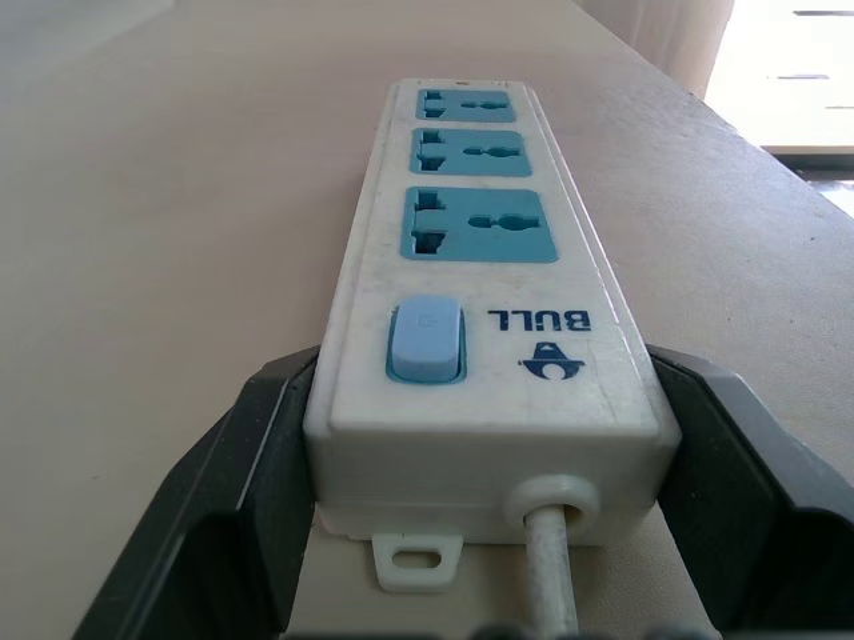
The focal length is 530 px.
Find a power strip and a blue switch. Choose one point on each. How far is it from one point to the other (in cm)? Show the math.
Power strip: pixel (487, 392), depth ≈ 8.2 cm
Blue switch: pixel (424, 334), depth ≈ 8.7 cm
Offset in the image plane ≈ 1.3 cm
Depth offset = 8.7 - 8.2 = 0.5 cm
Distance = √(offset in the image plane² + depth offset²) = √(1.3² + 0.5²) = 1.4 cm
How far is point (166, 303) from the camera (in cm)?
15.3
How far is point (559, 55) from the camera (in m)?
0.361
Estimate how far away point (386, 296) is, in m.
0.100
